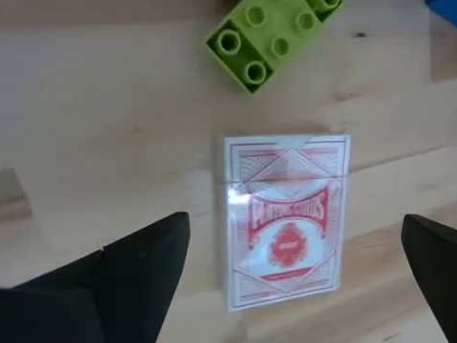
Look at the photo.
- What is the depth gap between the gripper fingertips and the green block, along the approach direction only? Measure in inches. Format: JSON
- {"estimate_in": 2.0}
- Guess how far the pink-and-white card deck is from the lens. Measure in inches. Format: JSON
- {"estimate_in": 7.1}
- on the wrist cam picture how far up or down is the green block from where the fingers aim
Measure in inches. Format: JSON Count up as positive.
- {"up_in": 2.6}
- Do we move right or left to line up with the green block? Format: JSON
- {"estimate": "left"}
